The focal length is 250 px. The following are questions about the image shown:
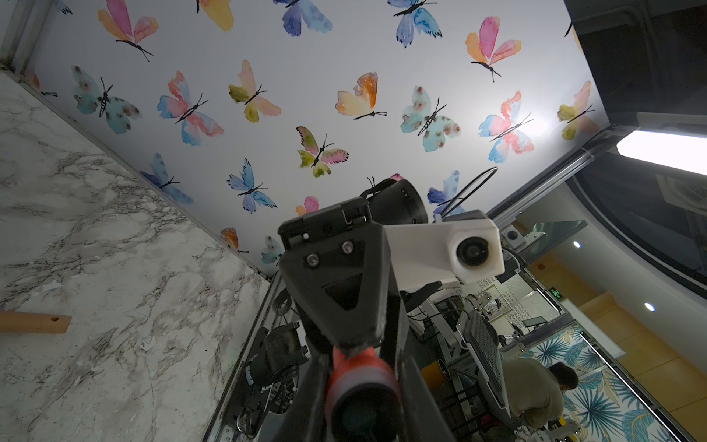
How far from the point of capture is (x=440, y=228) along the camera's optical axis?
163 mm

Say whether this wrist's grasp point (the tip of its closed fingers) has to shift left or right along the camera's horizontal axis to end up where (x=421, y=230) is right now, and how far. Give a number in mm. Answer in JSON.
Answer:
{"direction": "right", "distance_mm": 43}

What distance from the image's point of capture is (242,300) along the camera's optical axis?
0.64 m

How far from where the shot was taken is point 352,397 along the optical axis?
0.245 feet

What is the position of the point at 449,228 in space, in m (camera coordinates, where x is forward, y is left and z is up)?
(0.162, -0.060, -0.002)

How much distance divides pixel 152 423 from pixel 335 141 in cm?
60.6

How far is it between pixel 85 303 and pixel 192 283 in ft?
0.56

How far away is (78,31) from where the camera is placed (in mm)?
532

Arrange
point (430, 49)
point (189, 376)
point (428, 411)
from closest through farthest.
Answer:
point (428, 411) → point (189, 376) → point (430, 49)

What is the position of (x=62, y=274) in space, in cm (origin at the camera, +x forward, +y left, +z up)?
(39.1, 46.6, -7.2)

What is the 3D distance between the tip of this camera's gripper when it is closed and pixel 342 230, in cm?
7.6

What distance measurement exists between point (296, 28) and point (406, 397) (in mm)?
656

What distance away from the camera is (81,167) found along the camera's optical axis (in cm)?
50.9

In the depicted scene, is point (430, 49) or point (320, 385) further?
point (430, 49)

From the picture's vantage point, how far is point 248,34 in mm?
538

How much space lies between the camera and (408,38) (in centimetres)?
54.0

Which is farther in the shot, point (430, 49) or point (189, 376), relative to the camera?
point (430, 49)

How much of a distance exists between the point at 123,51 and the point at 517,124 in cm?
92.6

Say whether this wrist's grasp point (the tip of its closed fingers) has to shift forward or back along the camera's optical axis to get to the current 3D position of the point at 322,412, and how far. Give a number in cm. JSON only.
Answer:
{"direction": "back", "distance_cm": 2.0}

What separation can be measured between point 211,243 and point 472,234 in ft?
2.26

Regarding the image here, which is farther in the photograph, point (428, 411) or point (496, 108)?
point (496, 108)

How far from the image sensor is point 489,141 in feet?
2.08

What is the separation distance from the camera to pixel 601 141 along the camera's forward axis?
599 millimetres

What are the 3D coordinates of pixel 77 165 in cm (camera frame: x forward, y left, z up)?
(50.5, 57.0, 11.5)

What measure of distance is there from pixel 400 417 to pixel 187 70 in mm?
744

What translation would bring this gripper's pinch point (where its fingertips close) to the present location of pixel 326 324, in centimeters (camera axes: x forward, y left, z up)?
(0.4, 1.2, 1.3)

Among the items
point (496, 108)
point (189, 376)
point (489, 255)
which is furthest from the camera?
point (496, 108)
